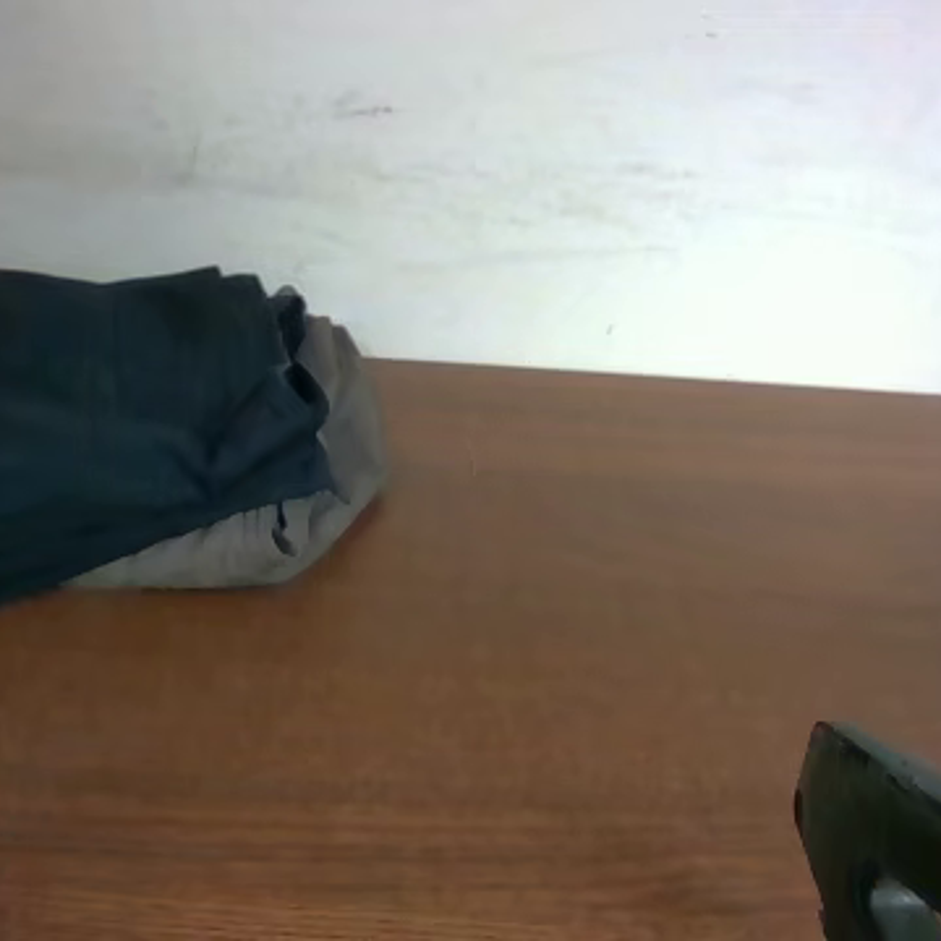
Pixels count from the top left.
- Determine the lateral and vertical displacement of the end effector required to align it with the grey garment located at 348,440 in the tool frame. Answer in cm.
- The gripper should go 2.6 cm left and 12.2 cm down.
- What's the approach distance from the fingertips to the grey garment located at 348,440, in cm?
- 36.7 cm.
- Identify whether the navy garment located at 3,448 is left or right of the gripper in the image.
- Easy: left.
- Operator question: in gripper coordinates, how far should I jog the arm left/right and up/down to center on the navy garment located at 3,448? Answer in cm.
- To center the navy garment located at 3,448 on the tool axis, the gripper moves 17.5 cm left and 8.5 cm down.
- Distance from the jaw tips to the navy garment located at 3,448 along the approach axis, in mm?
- Looks like 274 mm.
